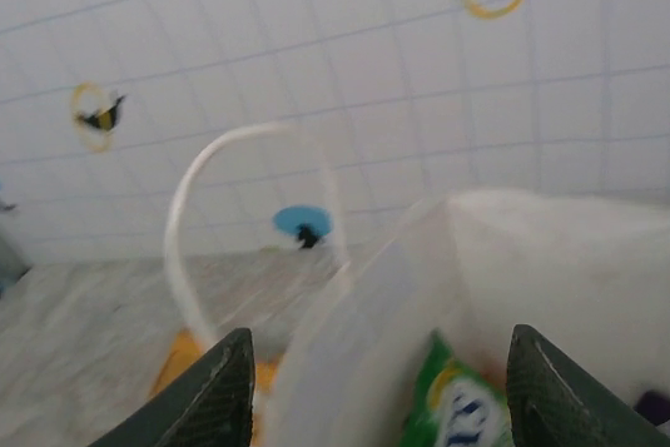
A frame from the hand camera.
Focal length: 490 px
[request] To steer the gripper away from the green snack packet at column 461, row 423, which vertical direction in the image is correct?
A) up
B) down
[reply] A) up
[request] In this photo, with respect to the white paper bag at column 567, row 273, does the green snack packet at column 461, row 423 appear left or right?
A) left
B) right
[reply] A) left
[request] Does forward motion of 5 centimeters put the gripper's fingertips on the near side of the point level with the green snack packet at column 461, row 423?
A) Yes
B) No
[reply] A) Yes
[request] If the gripper travels 6.3 centimeters the way it's pointing, do its fingertips stop short of the point level with the white paper bag at column 567, row 273?
A) No
B) Yes
[reply] B) Yes
[request] The green snack packet at column 461, row 423 doesn't move. Which direction in the frame, up or down, does the white paper bag at column 567, row 273 have to travel to reach it?
A) up
B) down
[reply] B) down
